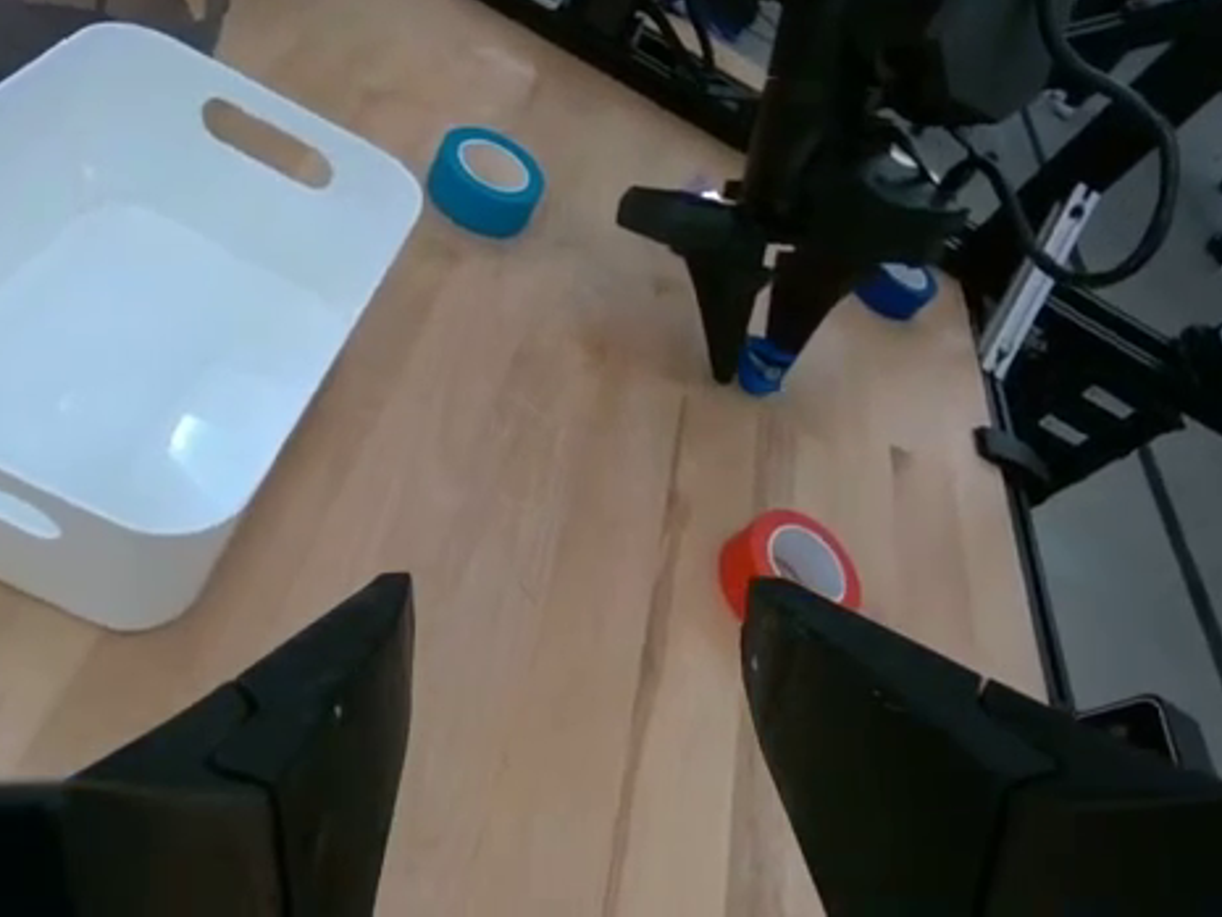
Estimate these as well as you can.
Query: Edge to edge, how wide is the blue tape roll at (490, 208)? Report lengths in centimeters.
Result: 5.9
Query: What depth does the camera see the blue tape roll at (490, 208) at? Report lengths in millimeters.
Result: 455
